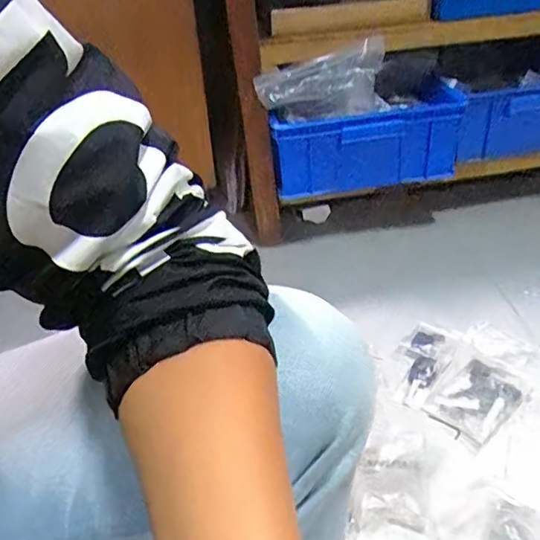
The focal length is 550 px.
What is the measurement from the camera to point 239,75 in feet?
3.070

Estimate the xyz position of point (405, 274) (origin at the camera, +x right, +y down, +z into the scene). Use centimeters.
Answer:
(29.1, 0.9, 117.8)

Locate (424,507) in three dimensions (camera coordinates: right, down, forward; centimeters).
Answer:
(18.3, 28.2, 65.0)

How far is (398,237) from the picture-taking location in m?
1.142

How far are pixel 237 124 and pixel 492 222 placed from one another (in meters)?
0.530

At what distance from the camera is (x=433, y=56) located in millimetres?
862

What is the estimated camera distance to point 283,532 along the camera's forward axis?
0.183m

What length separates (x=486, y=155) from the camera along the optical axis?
1118 mm

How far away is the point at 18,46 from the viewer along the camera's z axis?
0.194m

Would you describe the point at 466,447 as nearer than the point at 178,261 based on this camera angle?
No

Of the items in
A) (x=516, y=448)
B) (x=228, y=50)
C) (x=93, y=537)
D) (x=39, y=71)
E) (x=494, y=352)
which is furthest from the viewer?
(x=228, y=50)

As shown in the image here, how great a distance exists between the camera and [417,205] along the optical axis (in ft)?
3.721

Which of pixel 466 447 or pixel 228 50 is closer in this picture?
pixel 466 447

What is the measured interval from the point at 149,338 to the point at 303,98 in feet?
2.417

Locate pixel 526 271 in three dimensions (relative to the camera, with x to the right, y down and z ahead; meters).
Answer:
(0.477, 0.003, 1.021)

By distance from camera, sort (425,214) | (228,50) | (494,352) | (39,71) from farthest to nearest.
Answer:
(425,214) > (228,50) > (494,352) > (39,71)

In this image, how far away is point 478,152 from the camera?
3.607ft

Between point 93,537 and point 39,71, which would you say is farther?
point 93,537

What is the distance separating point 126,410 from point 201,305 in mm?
53

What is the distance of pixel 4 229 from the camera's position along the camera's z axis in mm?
213

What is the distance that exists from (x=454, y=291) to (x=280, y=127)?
48.1cm

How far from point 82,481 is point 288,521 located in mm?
148

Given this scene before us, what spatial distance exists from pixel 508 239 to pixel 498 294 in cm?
13.2
